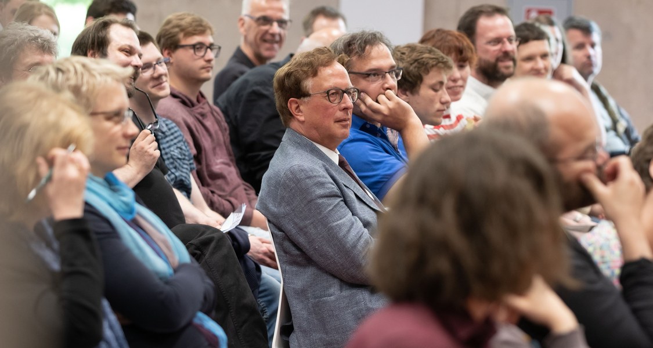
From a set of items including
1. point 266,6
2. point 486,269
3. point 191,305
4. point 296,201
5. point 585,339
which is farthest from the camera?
point 266,6

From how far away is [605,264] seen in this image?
3568mm

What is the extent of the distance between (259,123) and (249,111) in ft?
0.39

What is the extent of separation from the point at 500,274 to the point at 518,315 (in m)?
0.40

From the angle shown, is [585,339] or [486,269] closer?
[486,269]

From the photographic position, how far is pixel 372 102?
18.1ft

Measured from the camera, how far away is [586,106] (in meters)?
3.02

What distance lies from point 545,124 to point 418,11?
9.85 meters

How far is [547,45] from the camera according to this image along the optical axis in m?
9.12

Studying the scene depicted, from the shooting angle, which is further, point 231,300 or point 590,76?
point 590,76

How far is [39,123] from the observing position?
3064mm

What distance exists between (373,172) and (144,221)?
1.92 meters

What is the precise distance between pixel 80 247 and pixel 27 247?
0.62 feet

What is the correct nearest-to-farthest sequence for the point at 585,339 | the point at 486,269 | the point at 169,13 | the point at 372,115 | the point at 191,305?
1. the point at 486,269
2. the point at 585,339
3. the point at 191,305
4. the point at 372,115
5. the point at 169,13

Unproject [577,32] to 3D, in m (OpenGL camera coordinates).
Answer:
(1.82, 1.02, -11.04)

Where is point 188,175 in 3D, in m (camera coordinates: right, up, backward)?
(-0.56, -0.01, -6.19)

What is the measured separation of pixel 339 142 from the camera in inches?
198

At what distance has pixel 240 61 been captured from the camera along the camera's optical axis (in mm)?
9547

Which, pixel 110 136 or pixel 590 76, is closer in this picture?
pixel 110 136

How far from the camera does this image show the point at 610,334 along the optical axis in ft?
9.07

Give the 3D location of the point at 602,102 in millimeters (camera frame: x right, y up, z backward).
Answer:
(1876, 484, -10375)

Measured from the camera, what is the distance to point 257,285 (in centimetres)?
556

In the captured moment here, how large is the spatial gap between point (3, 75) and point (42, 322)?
7.35ft
